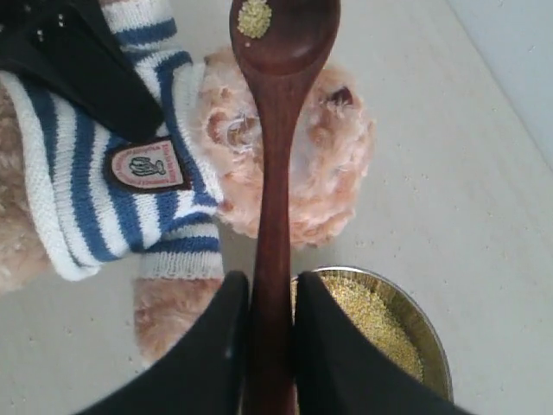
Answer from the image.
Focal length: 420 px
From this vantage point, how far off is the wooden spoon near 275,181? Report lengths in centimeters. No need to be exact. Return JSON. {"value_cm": 12}
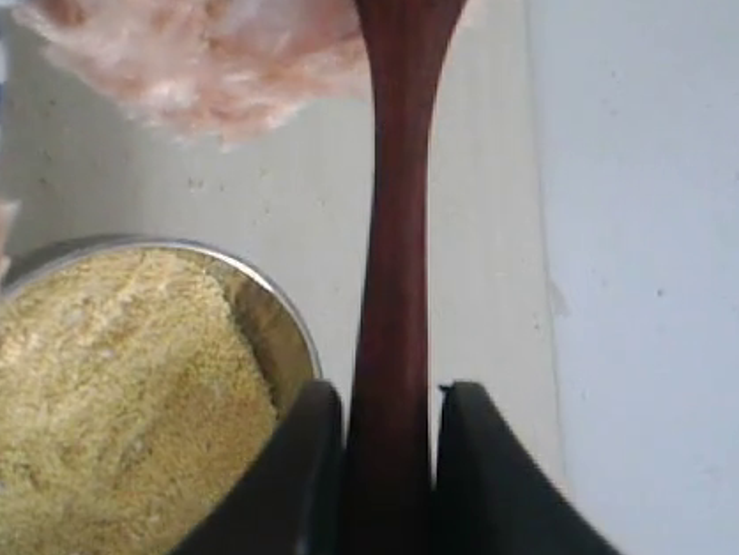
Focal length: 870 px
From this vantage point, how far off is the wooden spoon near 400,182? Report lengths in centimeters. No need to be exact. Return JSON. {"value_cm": 12}
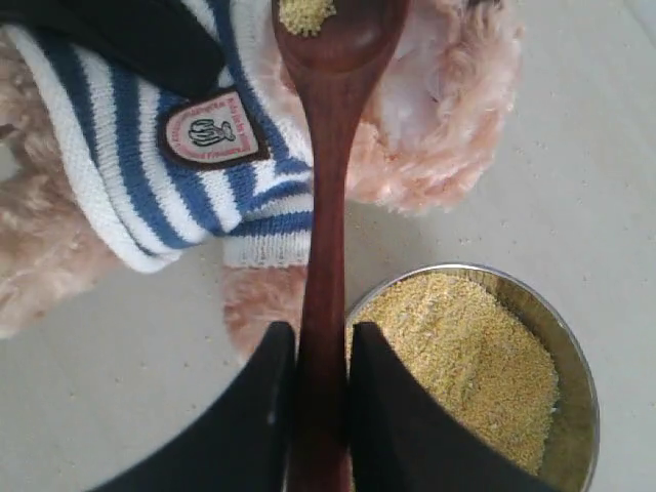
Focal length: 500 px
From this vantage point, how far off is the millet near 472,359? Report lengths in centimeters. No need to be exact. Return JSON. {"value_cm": 26}
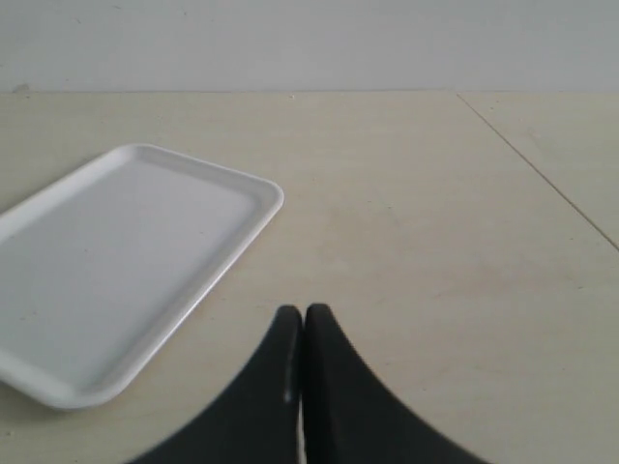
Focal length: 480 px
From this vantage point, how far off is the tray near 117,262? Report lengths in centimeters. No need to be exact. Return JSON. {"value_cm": 37}
